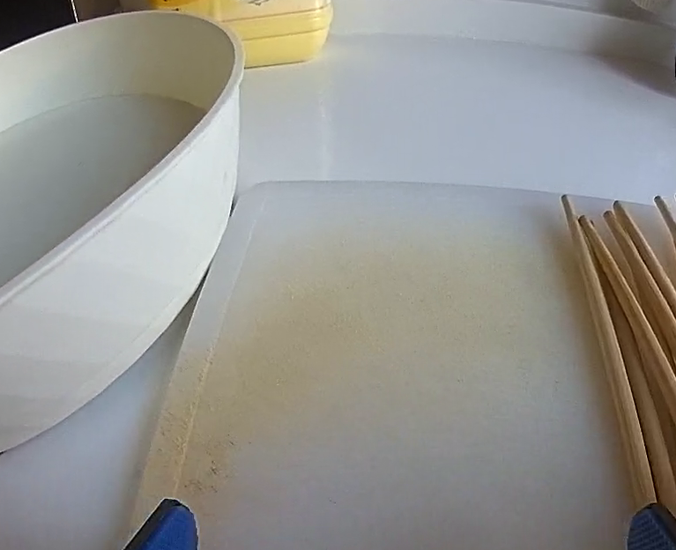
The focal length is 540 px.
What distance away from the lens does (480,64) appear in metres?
0.385

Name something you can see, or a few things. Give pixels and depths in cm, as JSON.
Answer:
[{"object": "tabletop", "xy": [457, 117], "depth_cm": 32.1}, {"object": "cutting board", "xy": [413, 382], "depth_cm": 17.7}]

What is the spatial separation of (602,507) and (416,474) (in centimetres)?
5.9

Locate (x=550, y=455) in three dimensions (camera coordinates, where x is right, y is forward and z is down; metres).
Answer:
(0.066, 0.153, 0.056)

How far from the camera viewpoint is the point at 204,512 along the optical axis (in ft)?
0.494

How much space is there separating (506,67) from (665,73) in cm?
16.2

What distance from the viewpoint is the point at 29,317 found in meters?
0.138

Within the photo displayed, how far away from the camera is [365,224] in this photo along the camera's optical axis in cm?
23.7

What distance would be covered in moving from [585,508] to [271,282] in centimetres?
14.3

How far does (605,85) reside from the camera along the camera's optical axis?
1.204 feet

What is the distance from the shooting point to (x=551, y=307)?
0.196 m

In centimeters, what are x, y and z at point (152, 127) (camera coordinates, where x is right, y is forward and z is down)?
(-10.9, 29.5, -8.8)

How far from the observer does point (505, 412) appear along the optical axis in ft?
0.544

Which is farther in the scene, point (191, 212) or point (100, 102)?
point (100, 102)

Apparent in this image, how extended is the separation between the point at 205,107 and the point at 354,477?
0.229 meters

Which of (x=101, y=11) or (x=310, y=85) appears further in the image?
(x=101, y=11)

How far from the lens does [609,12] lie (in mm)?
403

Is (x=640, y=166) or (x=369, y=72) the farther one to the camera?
(x=369, y=72)
